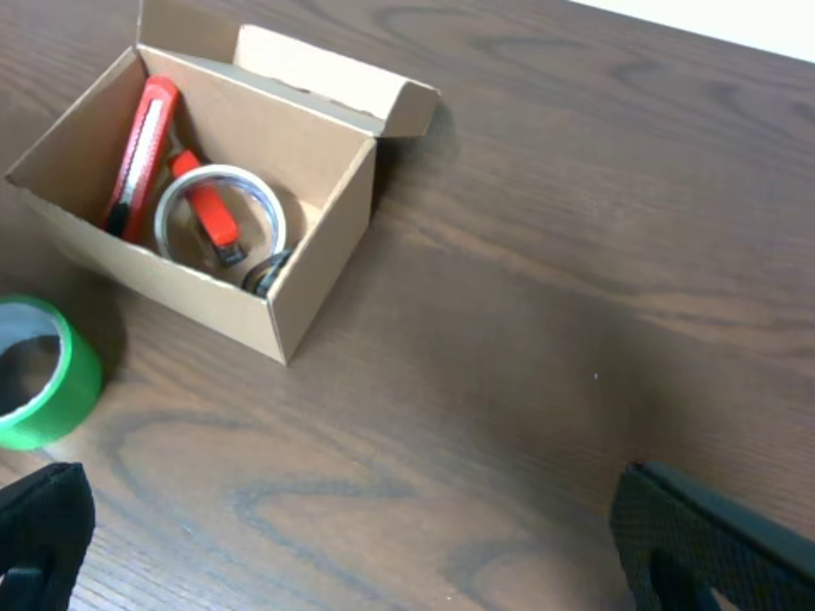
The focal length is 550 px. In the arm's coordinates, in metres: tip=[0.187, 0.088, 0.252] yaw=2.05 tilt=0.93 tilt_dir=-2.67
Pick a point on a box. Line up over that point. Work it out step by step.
Box: at (291, 107)
Where the gripper would land: (348, 576)
Gap right in the image ≈ -0.041 m
Gap up in the image ≈ 0.279 m
Image right, in the arm's axes = (cos(yaw), sin(yaw)) = (cos(2.05), sin(2.05)) = (-0.461, 0.887)
Image up, in the arm's axes = (-sin(yaw), cos(yaw)) = (-0.887, -0.461)
Move = gap right · image right + gap up · image up = -0.041 · (-0.461, 0.887) + 0.279 · (-0.887, -0.461) = (-0.229, -0.165) m
Goal = tip + move = (0.187, 0.088) + (-0.229, -0.165) = (-0.042, -0.077) m
Distance to move = √((-0.229)² + (-0.165)²) = 0.282 m
Lined up already (within 0.02 m)? 0.282 ≥ 0.02, so no
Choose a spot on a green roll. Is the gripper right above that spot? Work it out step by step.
Green roll: at (16, 319)
Where the gripper would land: (348, 576)
Gap right in the image ≈ -0.224 m
Gap up in the image ≈ 0.150 m
Image right, in the arm's axes = (cos(yaw), sin(yaw)) = (cos(2.05), sin(2.05)) = (-0.461, 0.887)
Image up, in the arm's axes = (-sin(yaw), cos(yaw)) = (-0.887, -0.461)
Move = gap right · image right + gap up · image up = -0.224 · (-0.461, 0.887) + 0.150 · (-0.887, -0.461) = (-0.030, -0.268) m
Goal = tip + move = (0.187, 0.088) + (-0.030, -0.268) = (0.157, -0.180) m
Distance to move = √((-0.030)² + (-0.268)²) = 0.270 m
Lined up (within 0.02 m)? 0.270 ≥ 0.02, so no
